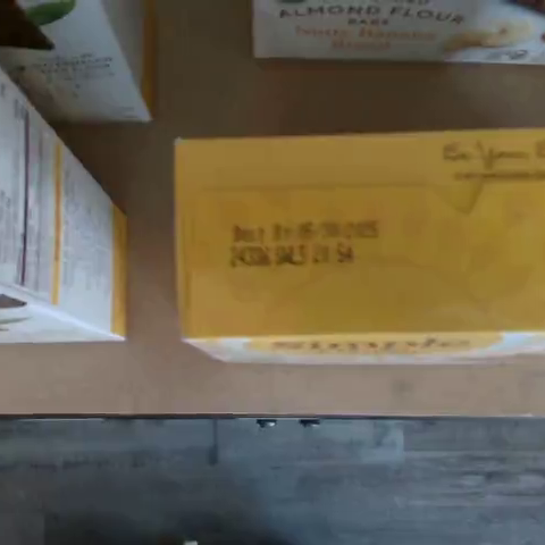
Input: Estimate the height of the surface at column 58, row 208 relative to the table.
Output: 3.7 inches.
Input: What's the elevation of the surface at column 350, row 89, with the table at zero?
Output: 0.0 inches.
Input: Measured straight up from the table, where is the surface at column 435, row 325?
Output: 5.3 inches.
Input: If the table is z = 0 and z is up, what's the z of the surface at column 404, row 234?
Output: 5.3 inches.
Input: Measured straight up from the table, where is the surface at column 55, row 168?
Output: 3.8 inches.
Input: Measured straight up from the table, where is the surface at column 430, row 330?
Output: 5.3 inches.
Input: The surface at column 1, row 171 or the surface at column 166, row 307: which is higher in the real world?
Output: The surface at column 1, row 171.
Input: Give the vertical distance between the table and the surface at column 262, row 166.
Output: 5.3 inches.
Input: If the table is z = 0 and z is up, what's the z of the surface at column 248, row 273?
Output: 5.3 inches.
